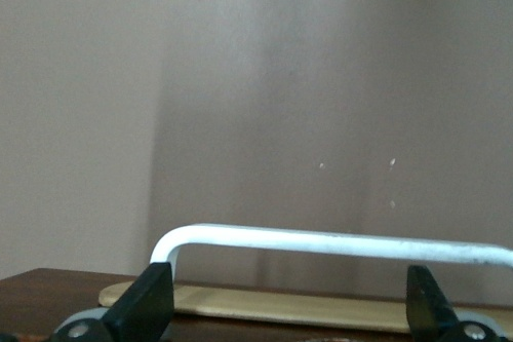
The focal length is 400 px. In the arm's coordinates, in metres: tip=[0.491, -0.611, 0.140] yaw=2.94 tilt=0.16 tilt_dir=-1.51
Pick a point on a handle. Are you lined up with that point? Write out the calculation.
Handle: pixel (342, 242)
Where the gripper would land: (310, 226)
Error right in the picture ≈ 0.023 m
Error up in the picture ≈ 0.014 m (as if seen from straight overhead; perspective puts the point's pixel below the landing spot)
Picture right, in the arm's axes = (cos(yaw), sin(yaw)) = (cos(2.94), sin(2.94)) = (-0.980, 0.200)
Picture up, in the arm's axes = (-sin(yaw), cos(yaw)) = (-0.200, -0.980)
Move = error right × picture right + error up × picture up = 0.023 × (-0.980, 0.200) + 0.014 × (-0.200, -0.980) = (-0.025, -0.009) m
Goal = tip + move = (0.491, -0.611) + (-0.025, -0.009) = (0.466, -0.620) m
Distance to move = √((-0.025)² + (-0.009)²) = 0.027 m
Lined up (within 0.02 m)? 0.027 ≥ 0.02, so no
